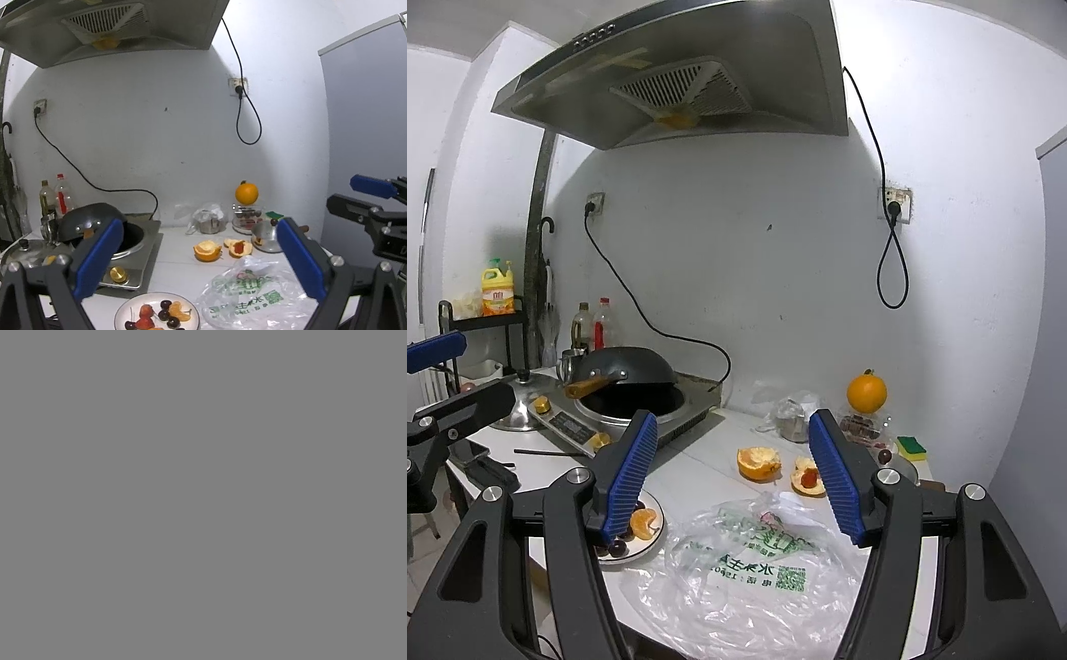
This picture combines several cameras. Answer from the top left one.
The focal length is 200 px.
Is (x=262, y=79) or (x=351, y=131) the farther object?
(x=262, y=79)

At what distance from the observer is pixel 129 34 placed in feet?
2.119

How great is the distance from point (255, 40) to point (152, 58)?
52.9 centimetres

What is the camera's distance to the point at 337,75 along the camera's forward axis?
0.612 meters

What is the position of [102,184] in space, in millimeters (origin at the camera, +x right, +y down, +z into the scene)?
(-465, 91, 819)

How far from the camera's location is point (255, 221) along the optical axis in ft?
2.547

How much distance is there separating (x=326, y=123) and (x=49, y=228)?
58.65 inches

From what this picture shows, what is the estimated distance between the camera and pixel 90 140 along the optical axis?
2.591 feet

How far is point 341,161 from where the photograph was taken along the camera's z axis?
667mm

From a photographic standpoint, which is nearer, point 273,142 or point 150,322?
point 150,322

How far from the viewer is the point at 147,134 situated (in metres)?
0.827

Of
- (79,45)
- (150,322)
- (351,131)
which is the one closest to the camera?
(150,322)

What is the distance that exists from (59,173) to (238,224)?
2.890 feet

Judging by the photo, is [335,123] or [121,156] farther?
[121,156]

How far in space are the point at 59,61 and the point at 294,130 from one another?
4.184ft

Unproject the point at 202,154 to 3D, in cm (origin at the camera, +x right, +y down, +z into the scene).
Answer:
(-0.3, -4.6, 87.0)

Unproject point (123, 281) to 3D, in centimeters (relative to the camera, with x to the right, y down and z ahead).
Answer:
(-19.3, 28.9, 39.1)

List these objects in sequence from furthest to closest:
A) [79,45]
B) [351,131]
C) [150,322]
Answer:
[79,45], [351,131], [150,322]

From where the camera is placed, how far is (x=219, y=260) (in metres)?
0.599

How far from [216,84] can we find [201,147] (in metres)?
0.301

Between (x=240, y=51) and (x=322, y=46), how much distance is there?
600 mm

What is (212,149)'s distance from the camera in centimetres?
87.4

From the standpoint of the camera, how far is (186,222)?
89.0 centimetres
